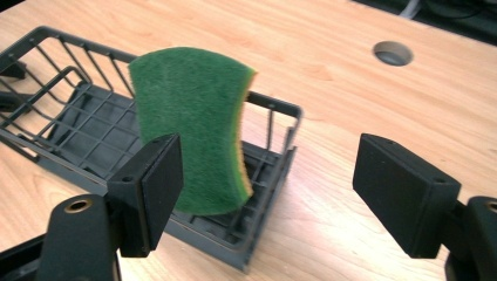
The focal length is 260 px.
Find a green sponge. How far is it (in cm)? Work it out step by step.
Pixel: (190, 82)
Opposite edges: (188, 212), (192, 48)
Apparent size = √((192 - 188)² + (212 - 48)²) = 164 px
Real size ≈ 9.8 cm
Distance = focal length × real size / apparent size = 260 × 9.8 / 164 = 15.5 cm
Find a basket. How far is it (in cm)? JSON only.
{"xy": [69, 124], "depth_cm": 24.8}
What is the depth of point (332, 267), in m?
0.201
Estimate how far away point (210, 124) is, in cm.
14.4
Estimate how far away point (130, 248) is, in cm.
7.1
